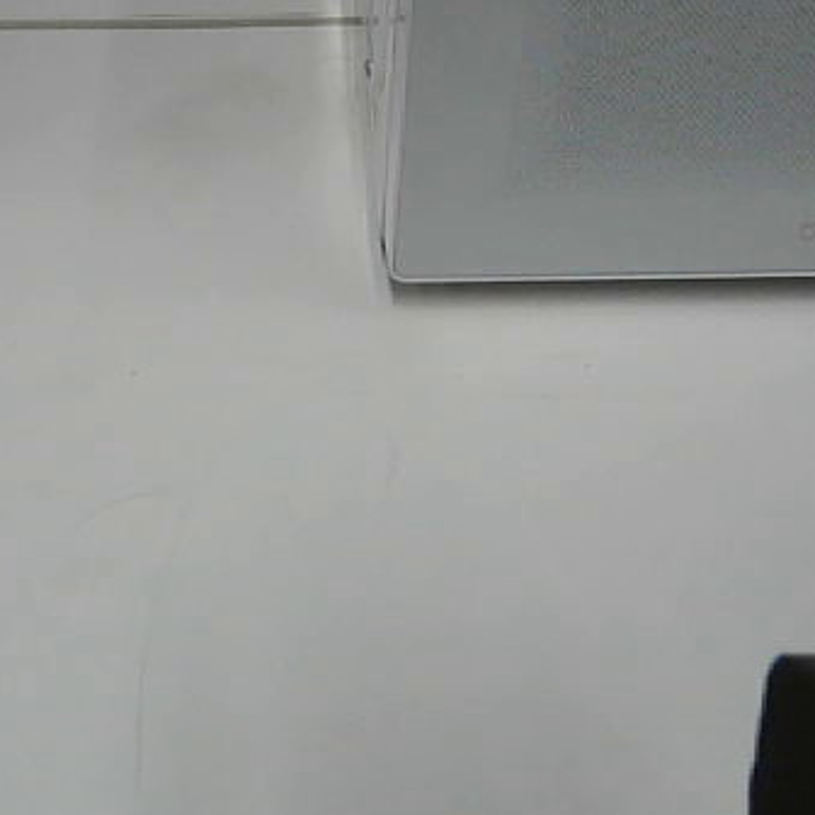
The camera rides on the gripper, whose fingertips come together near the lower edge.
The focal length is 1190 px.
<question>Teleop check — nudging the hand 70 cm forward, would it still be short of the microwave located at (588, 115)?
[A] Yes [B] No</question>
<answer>[B]</answer>
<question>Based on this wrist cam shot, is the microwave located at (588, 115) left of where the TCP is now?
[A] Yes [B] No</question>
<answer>[B]</answer>
